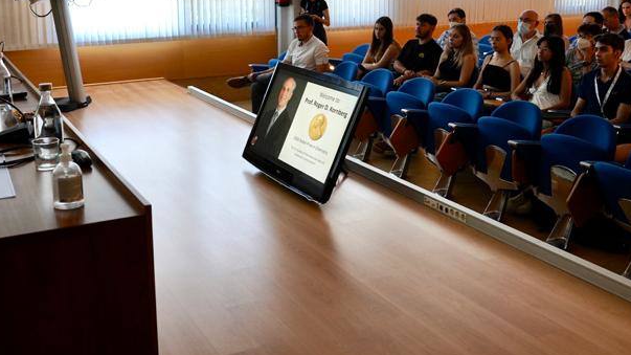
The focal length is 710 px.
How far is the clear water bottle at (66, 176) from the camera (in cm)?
226.6
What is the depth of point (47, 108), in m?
3.06
